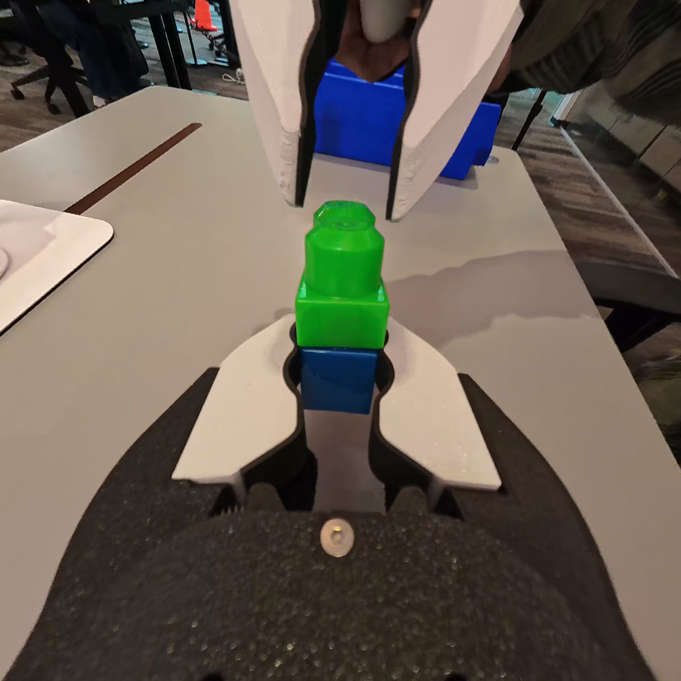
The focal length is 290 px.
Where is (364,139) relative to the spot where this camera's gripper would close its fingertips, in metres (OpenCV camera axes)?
(0.038, -0.303, 0.300)

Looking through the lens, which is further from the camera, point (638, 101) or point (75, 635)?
point (638, 101)

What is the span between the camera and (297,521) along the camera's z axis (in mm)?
51

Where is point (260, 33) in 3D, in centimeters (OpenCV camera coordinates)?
(-2.1, -8.1, 7.5)

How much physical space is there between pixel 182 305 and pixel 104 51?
2949 mm

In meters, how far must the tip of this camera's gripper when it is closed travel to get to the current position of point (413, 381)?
0.063

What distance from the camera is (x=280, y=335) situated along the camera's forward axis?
109 mm

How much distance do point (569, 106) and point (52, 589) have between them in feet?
15.371

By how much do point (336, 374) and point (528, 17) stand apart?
22.4cm

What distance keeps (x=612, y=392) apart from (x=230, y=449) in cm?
31.7

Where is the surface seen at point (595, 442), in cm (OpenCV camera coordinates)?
(19.5, 7.8, 21.8)

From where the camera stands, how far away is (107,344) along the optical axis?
0.226 metres

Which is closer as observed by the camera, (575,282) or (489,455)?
(489,455)

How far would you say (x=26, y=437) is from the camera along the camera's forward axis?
18.2 centimetres

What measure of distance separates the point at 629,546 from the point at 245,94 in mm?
3813

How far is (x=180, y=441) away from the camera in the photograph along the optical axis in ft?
0.227

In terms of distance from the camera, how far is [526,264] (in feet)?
1.138

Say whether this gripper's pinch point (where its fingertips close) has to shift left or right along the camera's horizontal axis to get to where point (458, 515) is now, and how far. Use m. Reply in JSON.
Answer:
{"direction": "right", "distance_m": 0.024}

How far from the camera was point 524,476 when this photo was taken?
64 millimetres

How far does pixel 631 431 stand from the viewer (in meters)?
0.227

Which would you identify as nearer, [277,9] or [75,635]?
[75,635]

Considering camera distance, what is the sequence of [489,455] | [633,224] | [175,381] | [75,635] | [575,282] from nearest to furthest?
[75,635] → [489,455] → [175,381] → [575,282] → [633,224]

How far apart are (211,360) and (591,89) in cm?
469.7

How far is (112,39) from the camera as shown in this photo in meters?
2.020

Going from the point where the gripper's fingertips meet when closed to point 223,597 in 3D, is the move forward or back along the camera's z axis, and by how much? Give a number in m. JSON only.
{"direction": "back", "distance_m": 0.102}

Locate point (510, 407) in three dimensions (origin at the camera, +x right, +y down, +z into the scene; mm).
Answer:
(136, 53, 229)

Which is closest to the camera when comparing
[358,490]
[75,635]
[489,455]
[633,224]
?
[75,635]
